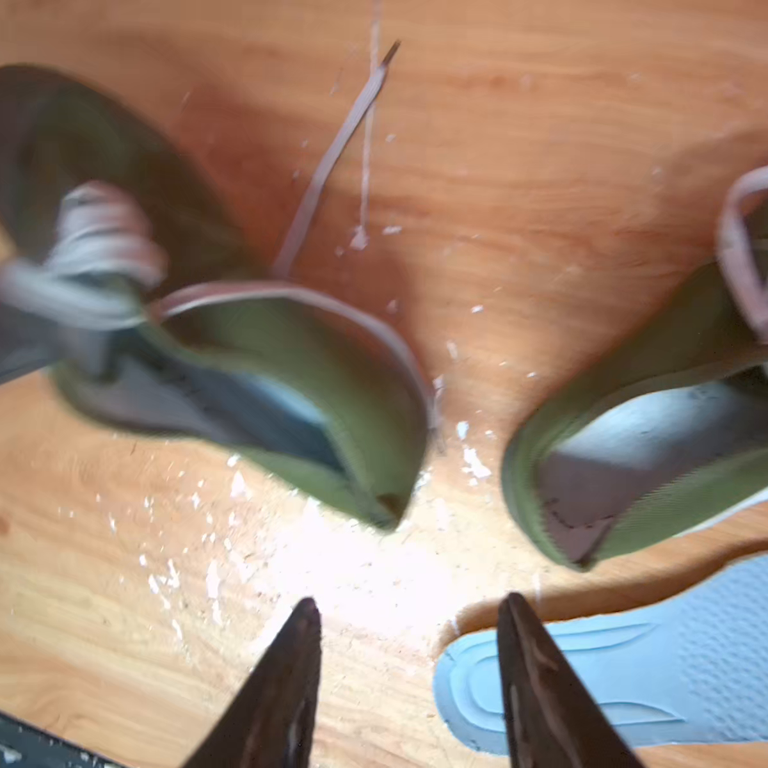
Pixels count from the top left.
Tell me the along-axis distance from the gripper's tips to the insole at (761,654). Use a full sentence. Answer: Only counting the approach direction, the insole at (761,654) is forward of the fingertip plane by 0.079 meters.
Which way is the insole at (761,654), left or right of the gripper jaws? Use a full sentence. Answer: The insole at (761,654) is positioned to the gripper's right.
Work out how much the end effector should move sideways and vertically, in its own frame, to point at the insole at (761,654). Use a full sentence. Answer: To line the gripper up with the insole at (761,654) in its own frame, it should move 0.180 meters to the right and 0.134 meters down.
